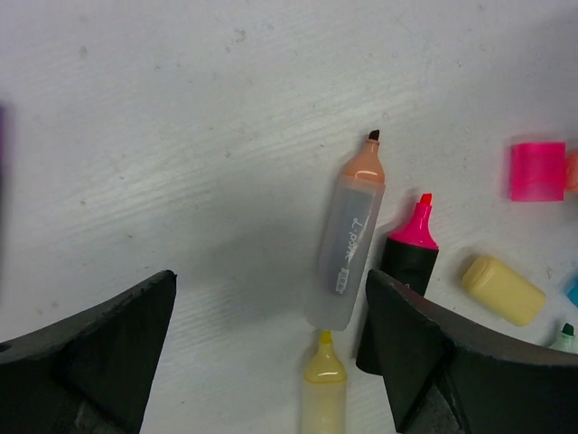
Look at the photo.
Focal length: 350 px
Can you estimate how far the surface at (37, 81) is from the surface at (191, 284)? Reply in plain English.
Answer:
It's about 12.2 centimeters.
what is distance of the surface at (191, 284) to the camera
Reply in plain English.
Answer:
It's roughly 18.3 centimeters from the lens.
What is the distance between the camera and the surface at (37, 81)? Reply in plain English.
Answer:
About 16.5 centimeters from the camera.
Give me the depth of the surface at (236, 321). Reply in plain English.
Answer:
18.7 centimeters from the camera.
Estimate the camera's range to the surface at (408, 81). Reply in plain English.
Answer:
17.9 centimeters, roughly.
what depth is the surface at (377, 89) at
Reply in plain English.
Answer:
It's about 17.9 centimeters away.
What's the range from the camera to the surface at (254, 239)? Reply in plain English.
Answer:
I'd estimate 18.3 centimeters.
The surface at (27, 44) is how far from the camera? Reply in plain English.
Answer:
About 16.3 centimeters.
